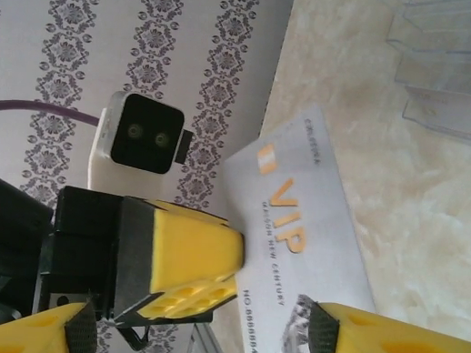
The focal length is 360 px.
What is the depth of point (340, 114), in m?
0.422
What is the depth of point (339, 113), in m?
0.425
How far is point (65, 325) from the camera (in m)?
0.076
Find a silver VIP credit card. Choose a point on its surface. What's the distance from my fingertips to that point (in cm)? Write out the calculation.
Where the fingertips would meet: pixel (203, 320), depth ≈ 9.3 cm
Silver VIP credit card: pixel (301, 254), depth ≈ 13.0 cm
Forward = object depth - fingertip depth = 13.0 - 9.3 = 3.7 cm
Right of the fingertips ≈ 3.6 cm
Down from the fingertips ≈ -1.0 cm
Straight-line distance = √(forward² + right² + down²) = √(3.7² + 3.6² + (-1.0)²) = 5.3 cm
